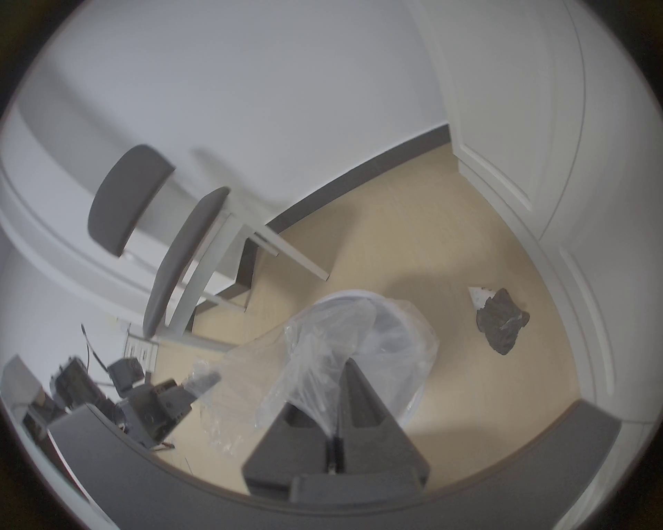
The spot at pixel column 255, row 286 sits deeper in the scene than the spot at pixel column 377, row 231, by 26 centimeters.
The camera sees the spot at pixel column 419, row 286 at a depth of 45 centimeters.
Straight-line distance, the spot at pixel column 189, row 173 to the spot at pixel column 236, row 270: 52 centimeters.
